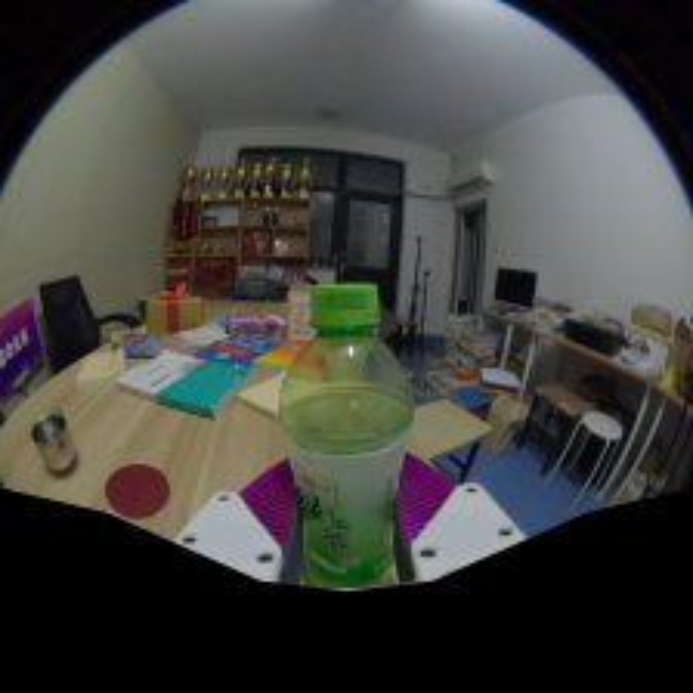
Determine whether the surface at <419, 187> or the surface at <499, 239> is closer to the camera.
surface at <499, 239>

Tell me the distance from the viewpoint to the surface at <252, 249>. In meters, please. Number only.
2.99

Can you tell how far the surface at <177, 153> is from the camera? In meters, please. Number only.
2.08

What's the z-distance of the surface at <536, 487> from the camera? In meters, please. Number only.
1.08

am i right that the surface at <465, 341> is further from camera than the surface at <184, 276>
Nope.

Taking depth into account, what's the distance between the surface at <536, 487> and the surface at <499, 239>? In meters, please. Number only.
2.45

